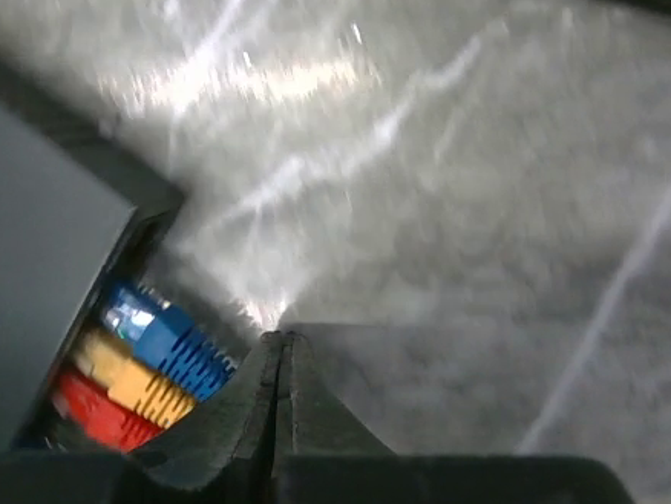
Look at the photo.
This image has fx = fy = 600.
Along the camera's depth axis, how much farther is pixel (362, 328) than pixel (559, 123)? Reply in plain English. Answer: It's 2.0 cm farther away.
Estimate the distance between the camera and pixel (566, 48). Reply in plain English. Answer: Somewhere near 12.2 cm.
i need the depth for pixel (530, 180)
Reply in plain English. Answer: Roughly 12.9 cm.
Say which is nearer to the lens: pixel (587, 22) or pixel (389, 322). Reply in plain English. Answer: Pixel (587, 22), it seems.
